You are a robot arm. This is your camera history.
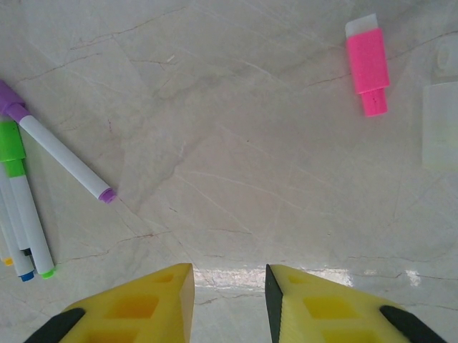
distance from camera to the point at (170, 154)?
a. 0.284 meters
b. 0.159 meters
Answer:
b
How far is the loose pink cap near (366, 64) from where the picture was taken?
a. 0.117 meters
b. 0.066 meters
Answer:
a
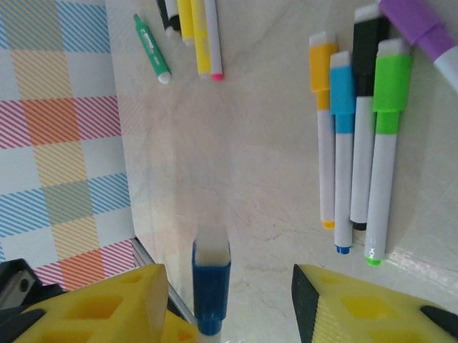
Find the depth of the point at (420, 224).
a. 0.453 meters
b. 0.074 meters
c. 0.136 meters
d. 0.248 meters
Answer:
c
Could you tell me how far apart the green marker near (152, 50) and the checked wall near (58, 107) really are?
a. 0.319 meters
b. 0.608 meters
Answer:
a
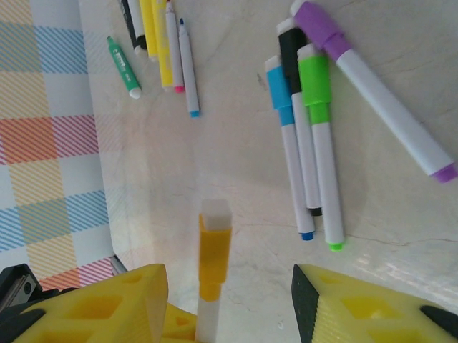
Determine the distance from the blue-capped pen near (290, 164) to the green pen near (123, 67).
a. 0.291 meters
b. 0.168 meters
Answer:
a
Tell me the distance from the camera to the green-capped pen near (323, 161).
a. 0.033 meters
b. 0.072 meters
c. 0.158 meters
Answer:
c
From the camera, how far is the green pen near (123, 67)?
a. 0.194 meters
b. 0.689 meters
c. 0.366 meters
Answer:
c
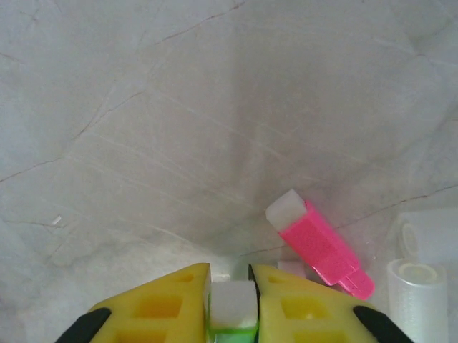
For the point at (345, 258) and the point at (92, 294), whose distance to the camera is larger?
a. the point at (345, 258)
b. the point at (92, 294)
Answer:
b
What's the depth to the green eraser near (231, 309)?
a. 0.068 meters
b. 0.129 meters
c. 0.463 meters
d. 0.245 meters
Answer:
a
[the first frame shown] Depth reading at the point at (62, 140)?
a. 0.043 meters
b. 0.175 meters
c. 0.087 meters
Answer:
b
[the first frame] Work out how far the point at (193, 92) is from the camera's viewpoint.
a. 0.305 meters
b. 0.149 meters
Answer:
b
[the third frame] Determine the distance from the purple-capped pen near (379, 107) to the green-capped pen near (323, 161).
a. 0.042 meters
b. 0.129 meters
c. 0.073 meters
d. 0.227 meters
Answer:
a
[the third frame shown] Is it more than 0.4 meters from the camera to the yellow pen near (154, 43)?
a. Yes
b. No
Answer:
b
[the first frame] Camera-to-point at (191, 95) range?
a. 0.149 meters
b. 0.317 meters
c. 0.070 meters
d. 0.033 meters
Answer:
a
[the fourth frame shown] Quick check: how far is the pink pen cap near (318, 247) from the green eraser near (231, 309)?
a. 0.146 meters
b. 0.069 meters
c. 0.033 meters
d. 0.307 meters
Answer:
c
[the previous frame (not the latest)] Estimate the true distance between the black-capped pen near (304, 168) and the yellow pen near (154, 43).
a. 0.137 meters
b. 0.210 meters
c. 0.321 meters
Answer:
b
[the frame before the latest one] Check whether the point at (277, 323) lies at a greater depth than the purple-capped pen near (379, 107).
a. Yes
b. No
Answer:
a
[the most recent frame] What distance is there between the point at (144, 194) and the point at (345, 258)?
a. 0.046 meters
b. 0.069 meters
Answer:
b
